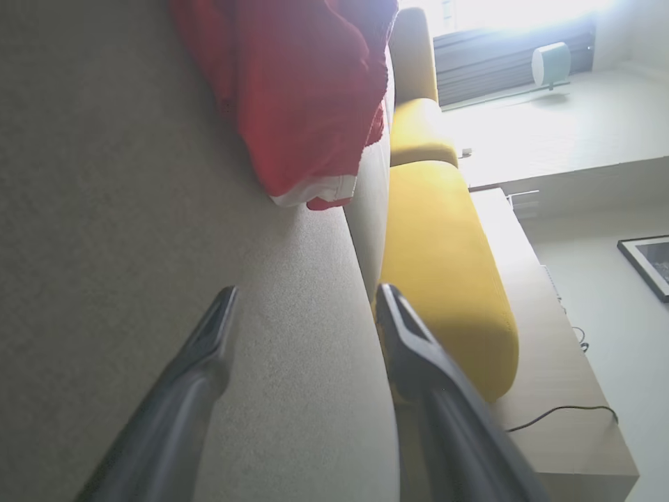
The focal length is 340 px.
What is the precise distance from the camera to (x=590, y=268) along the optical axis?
1.66 meters

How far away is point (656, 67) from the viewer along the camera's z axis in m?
2.88

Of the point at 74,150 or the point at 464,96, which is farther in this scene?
the point at 464,96

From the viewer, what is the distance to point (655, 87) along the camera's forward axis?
2586mm

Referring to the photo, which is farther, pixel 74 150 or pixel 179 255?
pixel 179 255

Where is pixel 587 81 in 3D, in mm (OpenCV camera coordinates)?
(2179, -1461, 3081)

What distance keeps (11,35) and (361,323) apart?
431 mm

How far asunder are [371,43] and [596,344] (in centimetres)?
156.4

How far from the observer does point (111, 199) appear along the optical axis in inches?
5.23

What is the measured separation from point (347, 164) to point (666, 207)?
2392mm

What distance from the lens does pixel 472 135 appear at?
2.70m

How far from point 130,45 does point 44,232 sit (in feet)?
0.32

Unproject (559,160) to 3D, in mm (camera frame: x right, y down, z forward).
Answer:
(1279, -518, 2037)

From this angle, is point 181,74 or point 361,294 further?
point 361,294

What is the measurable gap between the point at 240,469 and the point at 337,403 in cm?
15.7

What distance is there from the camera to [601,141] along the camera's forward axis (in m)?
2.10

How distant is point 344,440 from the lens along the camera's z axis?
349 mm

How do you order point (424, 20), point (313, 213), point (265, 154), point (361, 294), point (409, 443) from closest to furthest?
point (265, 154) → point (313, 213) → point (361, 294) → point (409, 443) → point (424, 20)

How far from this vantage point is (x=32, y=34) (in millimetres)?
109

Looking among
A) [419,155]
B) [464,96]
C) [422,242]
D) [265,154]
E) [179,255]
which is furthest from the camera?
[464,96]

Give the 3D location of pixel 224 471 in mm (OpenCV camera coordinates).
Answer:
(-63, 127, 183)

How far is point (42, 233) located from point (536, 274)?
1525 mm

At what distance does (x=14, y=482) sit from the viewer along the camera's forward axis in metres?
0.10
